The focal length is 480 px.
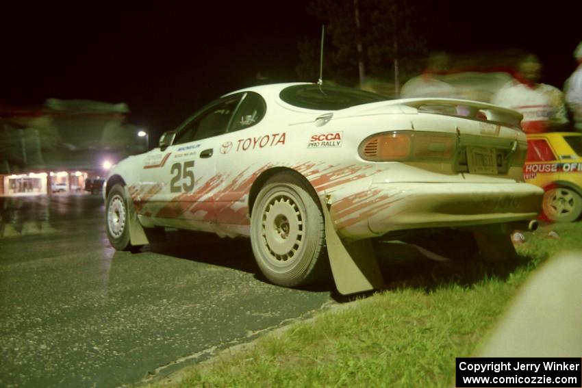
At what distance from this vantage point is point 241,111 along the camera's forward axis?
165 inches

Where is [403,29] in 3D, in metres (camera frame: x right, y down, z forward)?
(4.70, -6.89, 20.16)

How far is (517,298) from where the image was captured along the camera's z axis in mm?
2902

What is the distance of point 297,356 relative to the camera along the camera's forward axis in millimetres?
2176

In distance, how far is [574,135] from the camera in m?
7.37

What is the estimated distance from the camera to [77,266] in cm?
473

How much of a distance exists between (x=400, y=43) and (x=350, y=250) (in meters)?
18.8

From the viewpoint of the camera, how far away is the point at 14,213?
14125 millimetres

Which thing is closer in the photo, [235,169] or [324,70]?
[235,169]

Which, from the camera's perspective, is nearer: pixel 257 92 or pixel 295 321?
pixel 295 321

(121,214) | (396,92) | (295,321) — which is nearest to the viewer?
(295,321)

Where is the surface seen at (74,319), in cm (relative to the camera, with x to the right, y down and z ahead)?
(-133, 78, 298)

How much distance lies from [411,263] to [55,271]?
10.8 feet

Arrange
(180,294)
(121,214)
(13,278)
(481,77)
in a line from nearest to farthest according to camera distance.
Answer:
(180,294) → (13,278) → (121,214) → (481,77)

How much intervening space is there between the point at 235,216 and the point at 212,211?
0.33 meters

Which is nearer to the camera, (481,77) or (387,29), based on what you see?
(481,77)

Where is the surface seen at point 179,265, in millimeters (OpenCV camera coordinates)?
(-1080, 687, 4656)

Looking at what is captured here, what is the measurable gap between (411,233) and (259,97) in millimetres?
1795

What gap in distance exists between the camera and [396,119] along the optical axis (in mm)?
2914

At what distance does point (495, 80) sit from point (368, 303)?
528 centimetres

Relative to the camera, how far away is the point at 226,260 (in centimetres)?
488

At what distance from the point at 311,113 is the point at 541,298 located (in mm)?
1891

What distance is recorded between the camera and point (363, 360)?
2.05 m
